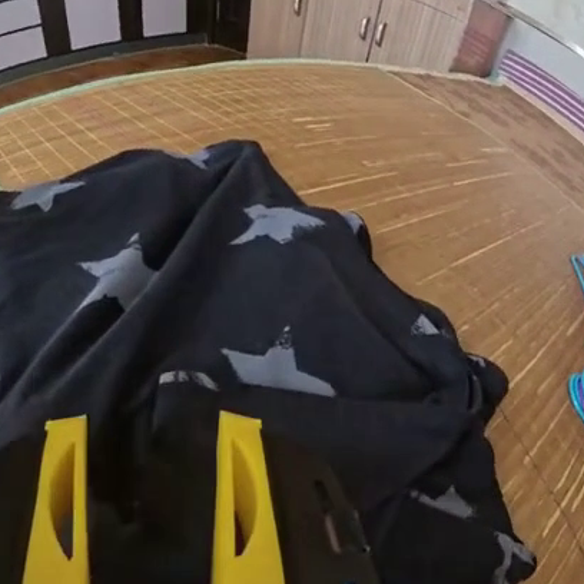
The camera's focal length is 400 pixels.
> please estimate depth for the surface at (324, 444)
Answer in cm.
22.6
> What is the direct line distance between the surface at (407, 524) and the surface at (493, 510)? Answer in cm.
7.1
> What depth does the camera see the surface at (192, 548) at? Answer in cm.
15.9
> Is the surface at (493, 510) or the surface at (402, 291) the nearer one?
surface at (493, 510)
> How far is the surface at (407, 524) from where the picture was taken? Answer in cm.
20.5
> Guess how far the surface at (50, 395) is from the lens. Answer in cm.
18.7
